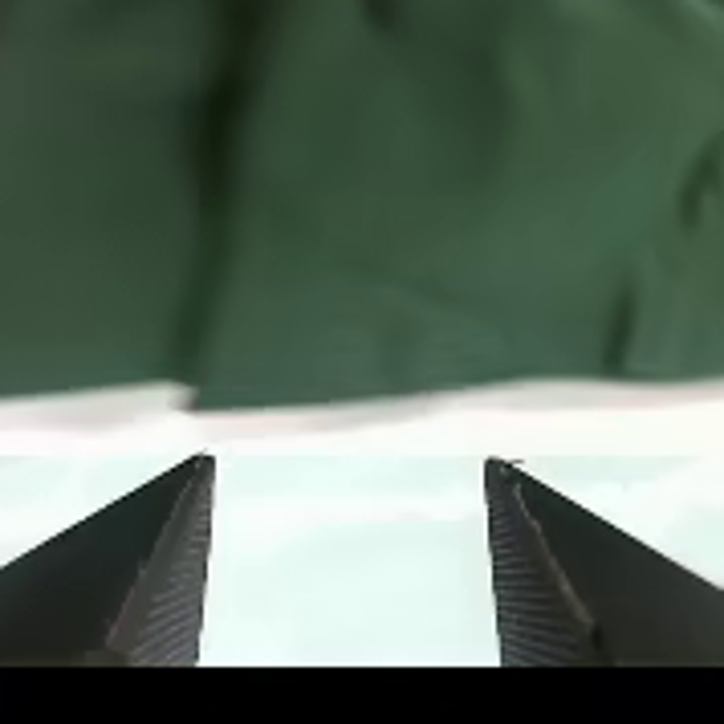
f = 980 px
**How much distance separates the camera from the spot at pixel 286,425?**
11.2 inches

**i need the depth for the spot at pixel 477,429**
12.7 inches

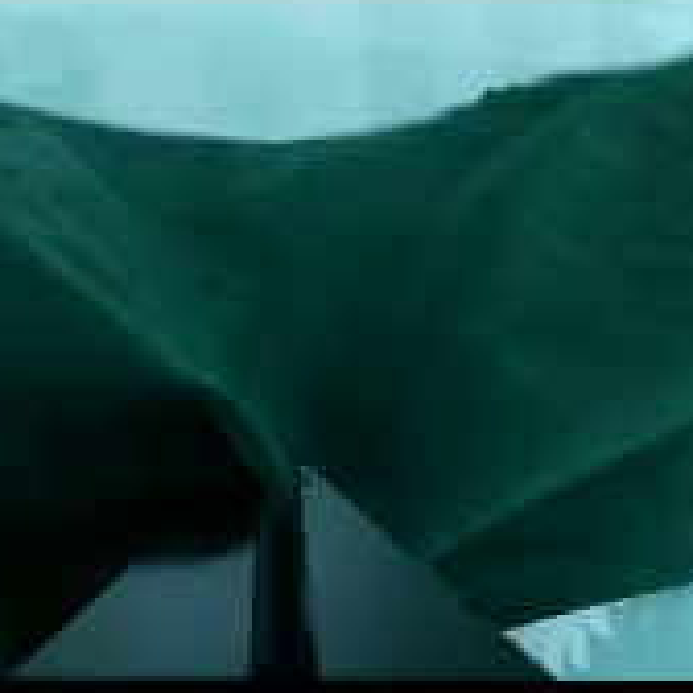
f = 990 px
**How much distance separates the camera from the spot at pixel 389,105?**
15.7 inches

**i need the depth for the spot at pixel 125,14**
12.9 inches

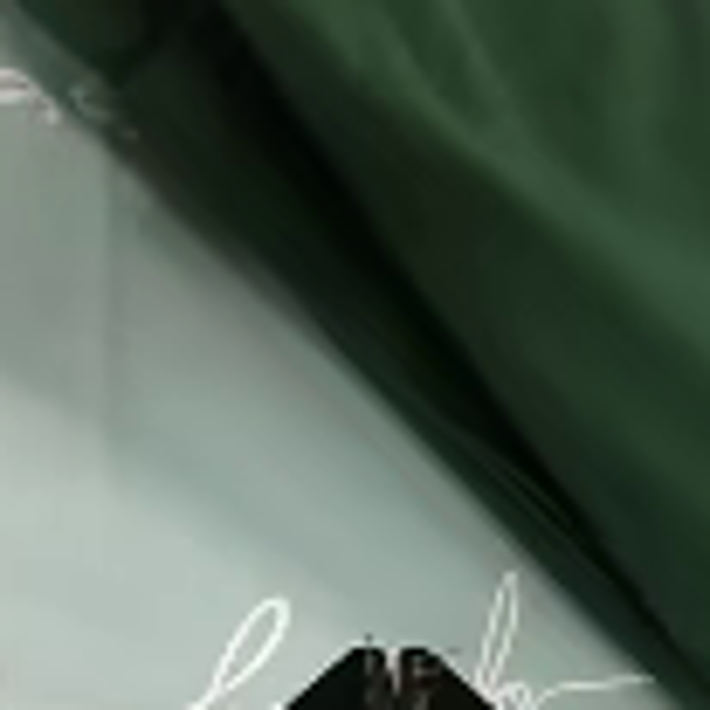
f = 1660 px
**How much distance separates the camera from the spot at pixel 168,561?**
12.3 inches

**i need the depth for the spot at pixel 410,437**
13.9 inches

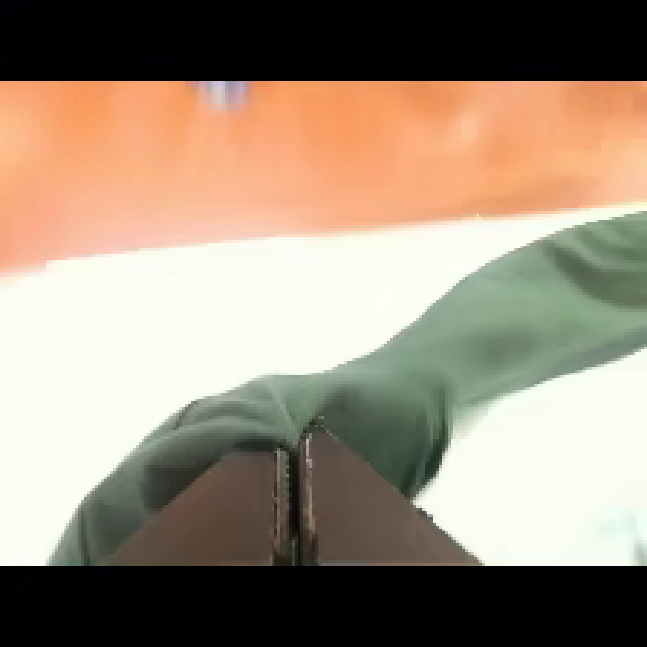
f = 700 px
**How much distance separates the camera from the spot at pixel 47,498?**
22.3 inches

